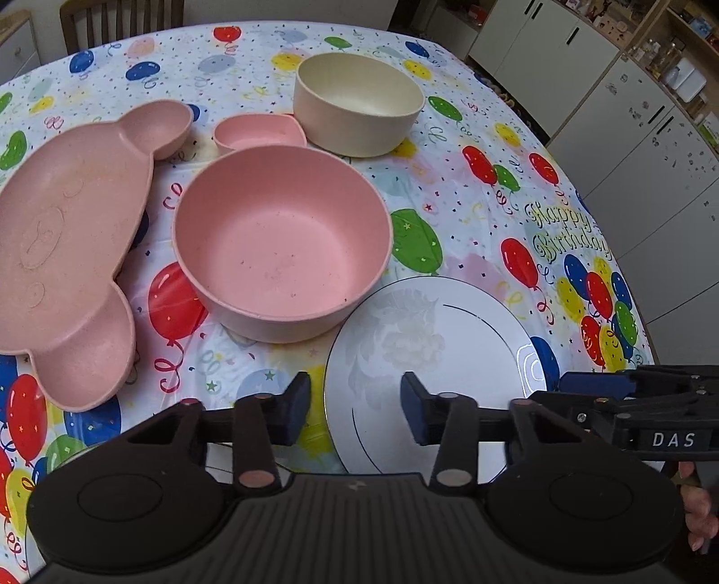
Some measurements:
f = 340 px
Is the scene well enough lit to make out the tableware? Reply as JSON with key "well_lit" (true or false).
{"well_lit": true}
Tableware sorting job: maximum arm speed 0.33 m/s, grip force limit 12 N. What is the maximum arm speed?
0.33 m/s
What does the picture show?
A black gripper is over a table with a balloon-patterned birthday tablecloth, holding pink and cream bowls, a pink divided plate and white plates.
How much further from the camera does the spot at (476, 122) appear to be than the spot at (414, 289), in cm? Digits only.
14.6
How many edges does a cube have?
12 edges
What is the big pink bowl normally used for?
Holding or serving food
